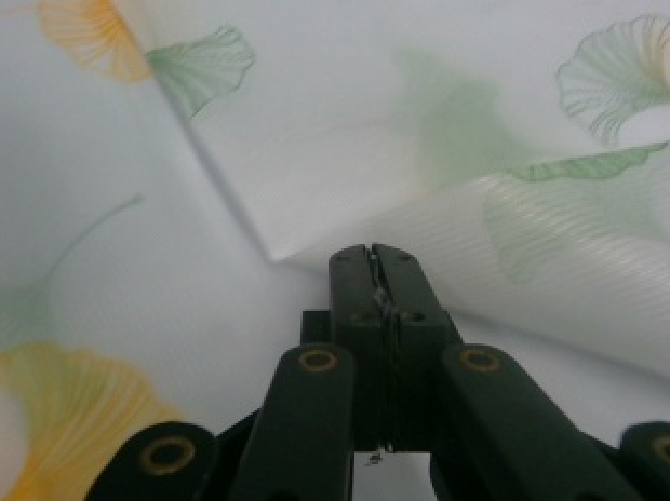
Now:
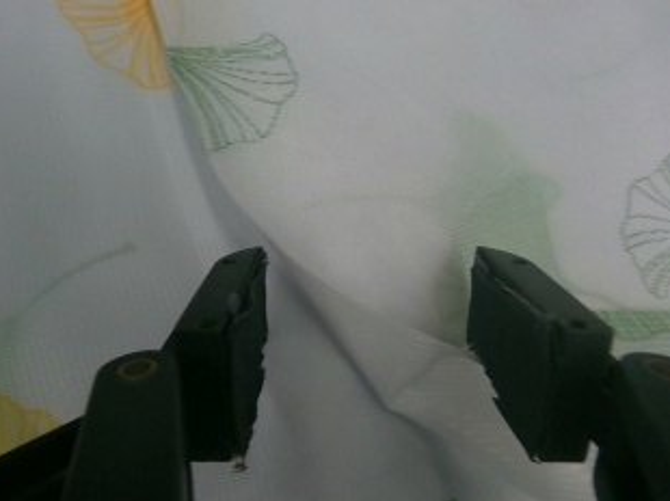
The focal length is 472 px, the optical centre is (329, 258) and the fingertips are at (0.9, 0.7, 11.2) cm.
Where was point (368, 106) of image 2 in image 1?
[319, 61]
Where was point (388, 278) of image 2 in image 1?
[370, 184]
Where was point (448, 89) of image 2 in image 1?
[383, 35]
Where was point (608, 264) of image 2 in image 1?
[559, 131]
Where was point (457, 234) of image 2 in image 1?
[420, 139]
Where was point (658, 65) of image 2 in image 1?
out of view
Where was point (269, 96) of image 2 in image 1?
[232, 68]
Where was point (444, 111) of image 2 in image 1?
[384, 51]
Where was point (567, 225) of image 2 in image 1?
[513, 110]
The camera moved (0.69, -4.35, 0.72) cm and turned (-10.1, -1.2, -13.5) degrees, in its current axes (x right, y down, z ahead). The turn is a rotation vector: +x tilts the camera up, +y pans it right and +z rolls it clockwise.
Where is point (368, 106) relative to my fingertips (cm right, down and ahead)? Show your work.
Same point in image 1: (319, 61)
Lens distortion: small
Corrected for the turn = (319, 61) rotated by (10.1, 1.2, 13.5) degrees = (390, -40)
Shift in y = -40 - 106 = -146 px
Pixels from centre = -40 - 258 = -298 px
Depth = (focal length · move down - pixels from centre · move ahead) / shift = (472 · (-4.35) - (-298) · 0.72) / (-146) = (-2053.2 - (-214.56)) / (-146) = -1838.64 / (-146) = 12.6 cm
Right of the camera = (x - centre x) · depth / focal length = (368 - 329) · 12.6 / 472 = 1.0 cm
Down from the camera = (y - centre y) · depth / focal length = (106 - 258) · 12.6 / 472 = -4.1 cm
From the fingertips = (right, down, depth) - fingertips = (1.0, -4.1, 12.6) - (0.9, 0.7, 11.2) = (0.1, -4.8, 1.4) cm
If I closed now, would that point be between the fingertips? no
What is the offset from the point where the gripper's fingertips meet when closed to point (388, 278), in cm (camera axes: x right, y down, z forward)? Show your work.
Same point in image 1: (370, 184)
Lens distortion: small
Corrected for the turn = (370, 184) rotated by (10.1, 1.2, 13.5) degrees = (409, 110)
Shift in y = 110 - 278 = -168 px
Pixels from centre = 110 - 258 = -148 px
Depth = (focal length · move down - pixels from centre · move ahead) / shift = (472 · (-4.35) - (-148) · 0.72) / (-168) = (-2053.2 - (-106.56)) / (-168) = -1946.64 / (-168) = 11.6 cm
Right of the camera = (x - centre x) · depth / focal length = (388 - 329) · 11.6 / 472 = 1.4 cm
Down from the camera = (y - centre y) · depth / focal length = (278 - 258) · 11.6 / 472 = 0.5 cm
From the fingertips = (right, down, depth) - fingertips = (1.4, 0.5, 11.6) - (0.9, 0.7, 11.2) = (0.5, -0.2, 0.4) cm
If I closed now, would that point be between the fingertips? yes
